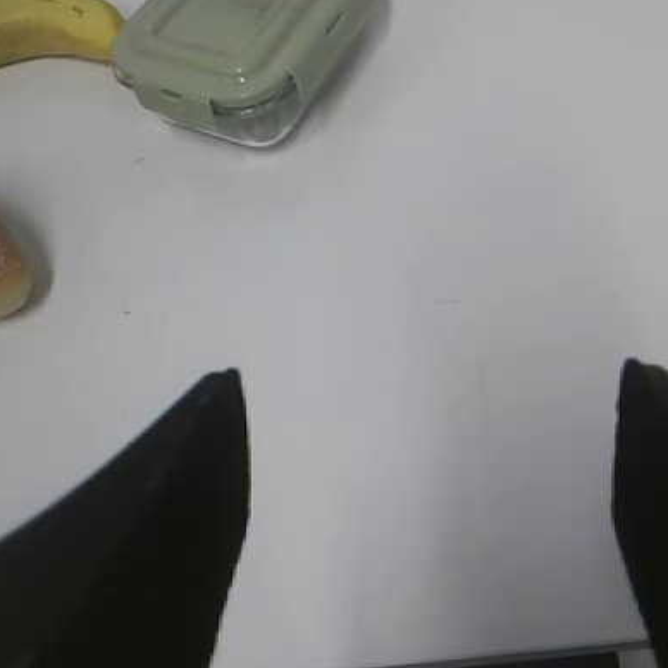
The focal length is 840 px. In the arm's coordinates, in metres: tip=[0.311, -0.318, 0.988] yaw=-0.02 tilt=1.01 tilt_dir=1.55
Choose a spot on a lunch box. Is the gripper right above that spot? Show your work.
Lunch box: pixel (248, 24)
Spot straight below the gripper: (418, 664)
Gap right in the picture ≈ -0.086 m
Gap up in the picture ≈ 0.288 m
Picture right, in the arm's axes = (cos(yaw), sin(yaw)) = (cos(-0.02), sin(-0.02)) = (1.000, -0.020)
Picture up, in the arm's axes = (-sin(yaw), cos(yaw)) = (0.020, 1.000)
Move = gap right × picture right + gap up × picture up = -0.086 × (1.000, -0.020) + 0.288 × (0.020, 1.000) = (-0.080, 0.290) m
Goal = tip + move = (0.311, -0.318) + (-0.080, 0.290) = (0.231, -0.028) m
Distance to move = √((-0.080)² + 0.290²) = 0.301 m
Lined up (within 0.02 m)? 0.301 ≥ 0.02, so no
